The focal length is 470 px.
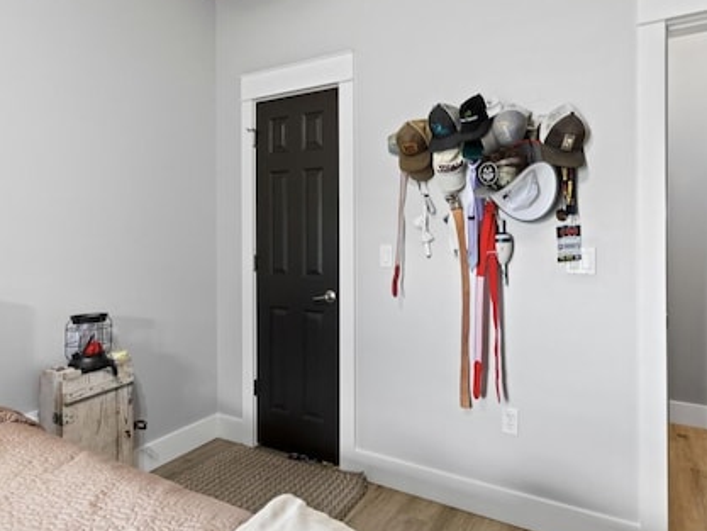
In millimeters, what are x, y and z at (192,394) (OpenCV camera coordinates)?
(-962, 780, 3034)

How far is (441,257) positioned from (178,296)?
1621 millimetres

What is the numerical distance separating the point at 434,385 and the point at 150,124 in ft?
6.87

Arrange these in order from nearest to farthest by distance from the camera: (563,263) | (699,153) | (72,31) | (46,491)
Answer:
(46,491) → (563,263) → (72,31) → (699,153)

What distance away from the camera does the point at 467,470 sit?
222 cm

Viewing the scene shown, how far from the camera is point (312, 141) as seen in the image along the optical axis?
2.69 metres

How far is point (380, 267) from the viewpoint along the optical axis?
244 cm

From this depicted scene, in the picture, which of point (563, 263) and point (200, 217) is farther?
point (200, 217)

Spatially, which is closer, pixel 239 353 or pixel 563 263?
pixel 563 263

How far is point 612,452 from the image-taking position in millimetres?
1849

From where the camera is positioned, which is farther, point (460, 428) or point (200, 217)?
point (200, 217)

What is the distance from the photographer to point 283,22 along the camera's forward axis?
8.94 feet

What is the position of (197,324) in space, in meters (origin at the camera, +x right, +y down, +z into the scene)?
(-0.94, 0.36, 3.04)

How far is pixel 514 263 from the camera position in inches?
80.2

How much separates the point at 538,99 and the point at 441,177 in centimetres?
54

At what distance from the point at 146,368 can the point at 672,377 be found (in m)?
3.39

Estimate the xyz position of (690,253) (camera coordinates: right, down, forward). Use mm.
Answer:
(2327, -81, 2968)

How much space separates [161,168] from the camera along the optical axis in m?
2.78

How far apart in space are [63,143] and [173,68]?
790 mm

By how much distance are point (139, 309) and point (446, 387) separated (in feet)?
5.65

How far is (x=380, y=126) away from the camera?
239cm

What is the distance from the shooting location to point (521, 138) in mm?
1887

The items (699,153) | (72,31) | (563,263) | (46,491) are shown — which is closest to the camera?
(46,491)
